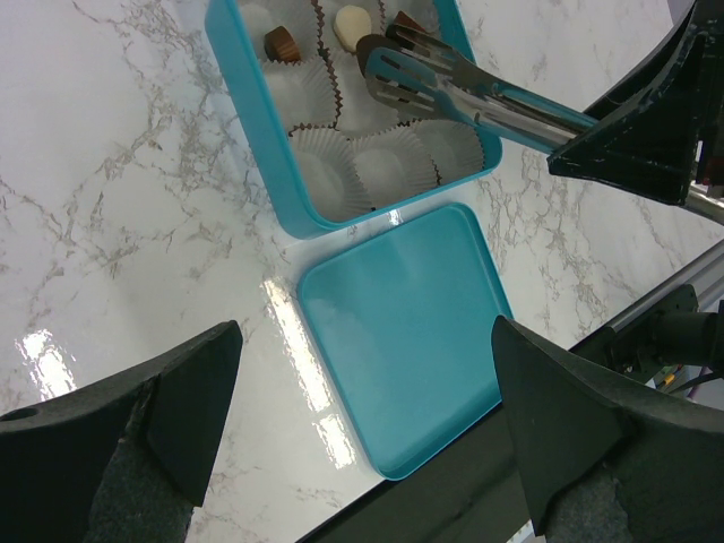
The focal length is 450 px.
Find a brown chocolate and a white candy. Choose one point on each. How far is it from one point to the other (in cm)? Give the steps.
Brown chocolate: pixel (279, 45), depth ≈ 30.9 cm
White candy: pixel (353, 23), depth ≈ 34.7 cm
Difference in the image plane ≈ 6.3 cm
Depth difference = 34.7 − 30.9 = 3.8 cm
Total distance = √(difference in the image plane² + depth difference²) = √(6.3² + 3.8²) = 7.4 cm
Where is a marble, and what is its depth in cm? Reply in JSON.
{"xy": [141, 236], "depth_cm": 28.5}
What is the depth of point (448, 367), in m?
0.397
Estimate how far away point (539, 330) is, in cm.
45.4
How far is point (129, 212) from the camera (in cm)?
28.3
